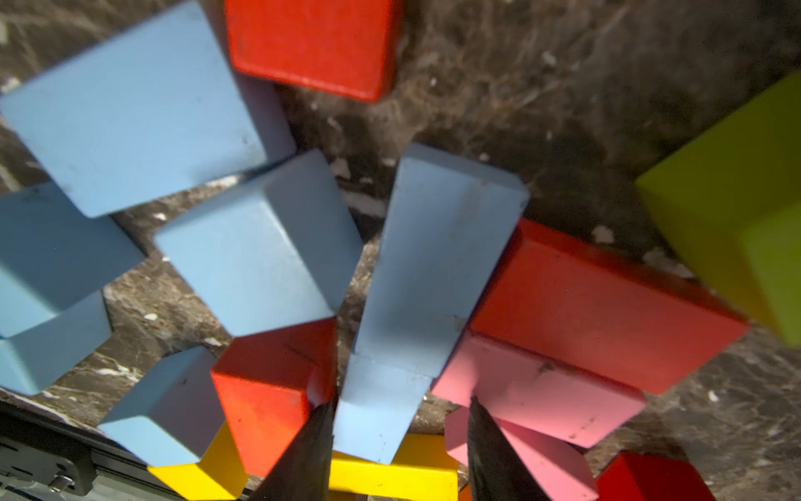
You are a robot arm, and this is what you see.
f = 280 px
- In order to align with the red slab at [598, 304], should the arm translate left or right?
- Right, as far as I can tell.
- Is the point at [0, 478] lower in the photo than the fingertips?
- Yes.
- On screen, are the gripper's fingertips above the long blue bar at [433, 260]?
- No.
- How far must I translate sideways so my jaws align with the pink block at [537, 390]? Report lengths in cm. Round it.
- 4 centimetres to the right, approximately.
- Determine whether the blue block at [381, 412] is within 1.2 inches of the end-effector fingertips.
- yes
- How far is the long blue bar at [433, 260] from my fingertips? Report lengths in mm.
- Looks like 57 millimetres.
